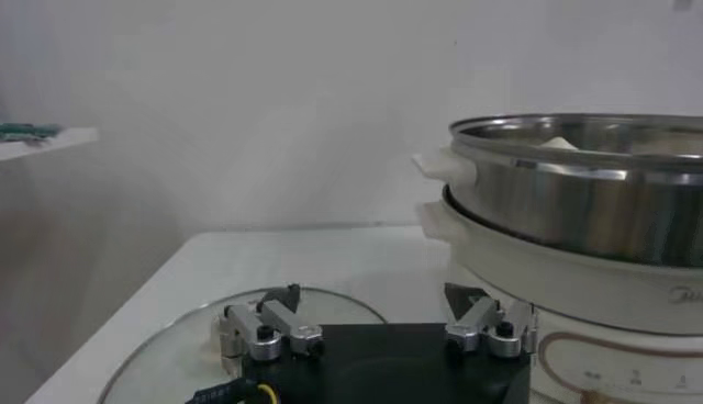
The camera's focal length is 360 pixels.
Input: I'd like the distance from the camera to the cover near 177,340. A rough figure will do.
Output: In camera coordinates, the cover near 177,340 has a depth of 41 centimeters.
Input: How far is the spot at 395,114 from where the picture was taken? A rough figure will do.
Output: The photo places the spot at 395,114 at a depth of 64 centimeters.
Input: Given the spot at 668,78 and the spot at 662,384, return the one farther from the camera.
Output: Comparing how far the spot at 668,78 and the spot at 662,384 are from the camera, the farther is the spot at 668,78.
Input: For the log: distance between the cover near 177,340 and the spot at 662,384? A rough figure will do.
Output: As the crow flies, the cover near 177,340 to the spot at 662,384 is 45 centimeters.
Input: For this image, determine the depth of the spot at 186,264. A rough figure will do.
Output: The camera depth at the spot at 186,264 is 58 centimeters.
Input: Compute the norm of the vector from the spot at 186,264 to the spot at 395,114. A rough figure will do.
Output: The distance of the spot at 186,264 from the spot at 395,114 is about 43 centimeters.
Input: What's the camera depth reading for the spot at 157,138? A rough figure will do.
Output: The estimated depth of the spot at 157,138 from the camera is 65 centimeters.
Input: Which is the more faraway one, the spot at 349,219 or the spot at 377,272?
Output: Between the spot at 377,272 and the spot at 349,219, the one that lies farther from the camera is the spot at 349,219.
